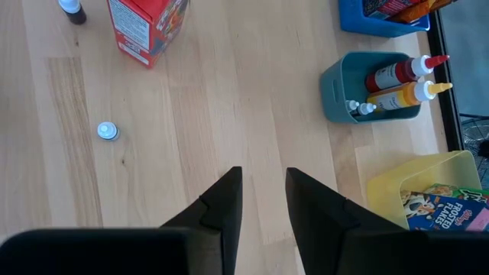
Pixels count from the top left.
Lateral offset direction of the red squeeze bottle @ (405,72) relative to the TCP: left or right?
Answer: right
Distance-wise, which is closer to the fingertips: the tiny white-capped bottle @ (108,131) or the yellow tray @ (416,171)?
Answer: the tiny white-capped bottle
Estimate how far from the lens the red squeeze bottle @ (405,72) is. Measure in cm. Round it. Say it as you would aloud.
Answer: thirty-six centimetres
